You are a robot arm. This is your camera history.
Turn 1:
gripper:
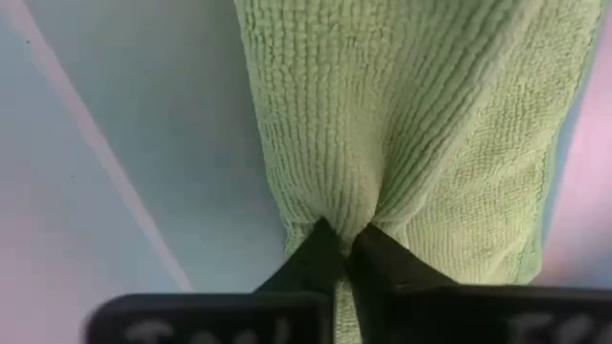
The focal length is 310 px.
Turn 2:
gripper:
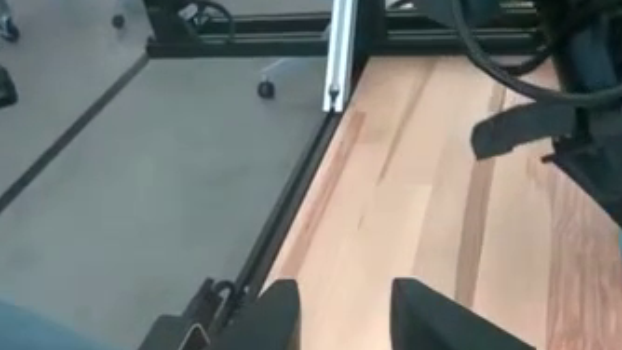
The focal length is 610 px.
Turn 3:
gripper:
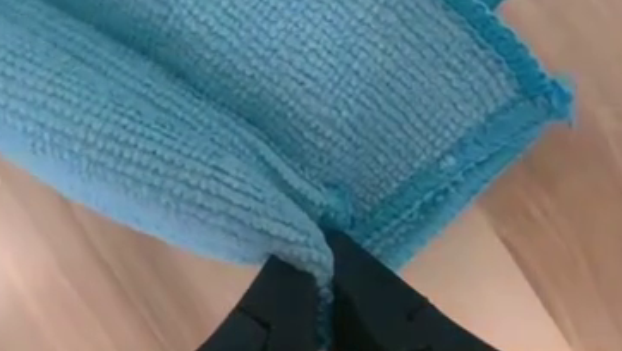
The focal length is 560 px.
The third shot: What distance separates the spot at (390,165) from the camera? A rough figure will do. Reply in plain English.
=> The spot at (390,165) sits about 124 millimetres away.
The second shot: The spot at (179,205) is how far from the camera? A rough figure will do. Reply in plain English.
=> Maybe 1873 millimetres.
